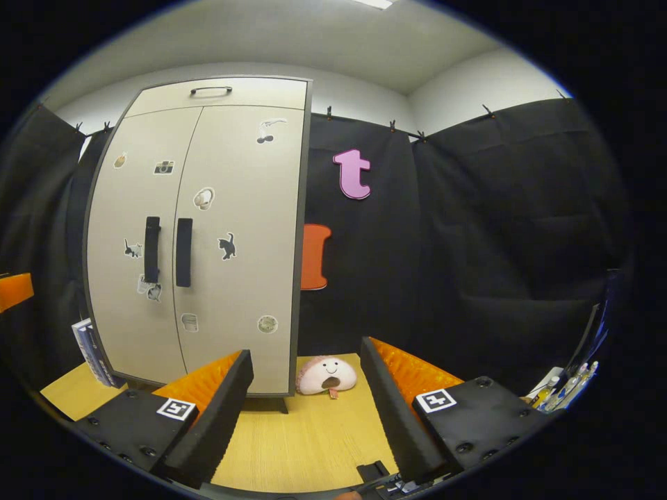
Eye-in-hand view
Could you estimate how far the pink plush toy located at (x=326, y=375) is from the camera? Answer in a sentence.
The pink plush toy located at (x=326, y=375) is at a depth of 704mm.
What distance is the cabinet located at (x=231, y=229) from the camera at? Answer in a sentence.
The distance between the lens and the cabinet located at (x=231, y=229) is 414mm.
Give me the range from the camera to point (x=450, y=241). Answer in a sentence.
The estimated depth of point (x=450, y=241) from the camera is 934mm.
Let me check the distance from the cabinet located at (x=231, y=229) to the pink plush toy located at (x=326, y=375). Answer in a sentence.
Measured in 3D, the distance from the cabinet located at (x=231, y=229) to the pink plush toy located at (x=326, y=375) is 673mm.
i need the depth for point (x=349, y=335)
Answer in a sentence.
By my estimate, point (x=349, y=335) is 1038mm from the camera.
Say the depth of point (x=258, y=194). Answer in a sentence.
Looking through the camera, point (x=258, y=194) is about 430mm away.
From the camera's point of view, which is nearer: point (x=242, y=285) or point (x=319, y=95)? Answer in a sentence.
Comparing point (x=242, y=285) with point (x=319, y=95), the nearer to the camera is point (x=242, y=285).
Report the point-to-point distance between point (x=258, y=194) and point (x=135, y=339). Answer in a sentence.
The segment joining point (x=258, y=194) and point (x=135, y=339) has a length of 513mm.
